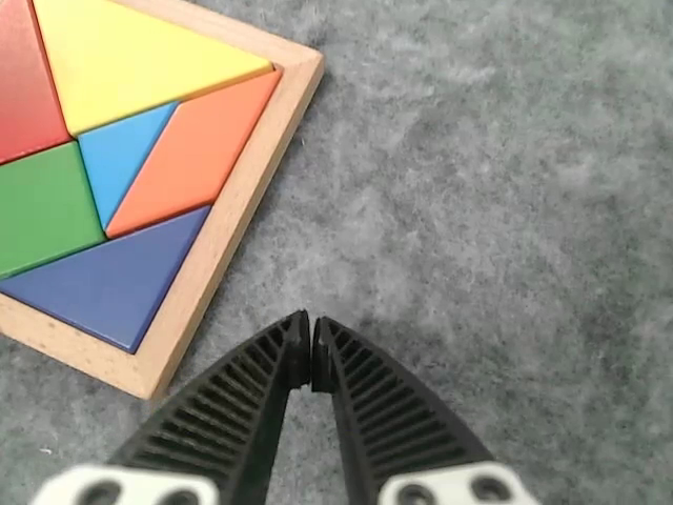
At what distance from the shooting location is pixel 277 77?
0.508 ft

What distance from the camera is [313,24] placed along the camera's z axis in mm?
169

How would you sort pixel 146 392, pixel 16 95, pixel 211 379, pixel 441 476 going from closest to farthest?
pixel 441 476 → pixel 211 379 → pixel 146 392 → pixel 16 95

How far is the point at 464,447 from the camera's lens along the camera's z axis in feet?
0.27

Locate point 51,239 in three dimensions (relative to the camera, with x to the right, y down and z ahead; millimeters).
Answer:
(-87, -4, 140)

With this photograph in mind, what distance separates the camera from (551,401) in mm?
138

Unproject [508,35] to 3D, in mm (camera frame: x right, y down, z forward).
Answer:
(57, -77, 168)

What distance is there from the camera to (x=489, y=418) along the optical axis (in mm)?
137

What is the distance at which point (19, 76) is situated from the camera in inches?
6.16

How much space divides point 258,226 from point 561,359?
0.330 feet

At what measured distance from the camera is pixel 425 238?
0.493 feet

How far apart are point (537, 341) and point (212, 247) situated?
0.10 meters

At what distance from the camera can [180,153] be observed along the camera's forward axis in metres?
0.15

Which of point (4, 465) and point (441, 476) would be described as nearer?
point (441, 476)

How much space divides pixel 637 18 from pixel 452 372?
0.470ft

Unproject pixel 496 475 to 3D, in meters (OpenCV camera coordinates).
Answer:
(0.023, 0.034, 0.073)

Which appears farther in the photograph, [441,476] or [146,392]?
[146,392]

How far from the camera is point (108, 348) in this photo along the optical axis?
0.438ft

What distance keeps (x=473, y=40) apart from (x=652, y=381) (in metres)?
0.12

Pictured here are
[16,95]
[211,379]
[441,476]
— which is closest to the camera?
[441,476]

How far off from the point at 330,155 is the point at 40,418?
11.8cm

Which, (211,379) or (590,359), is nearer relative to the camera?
(211,379)

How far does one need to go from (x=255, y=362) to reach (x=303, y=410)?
36mm
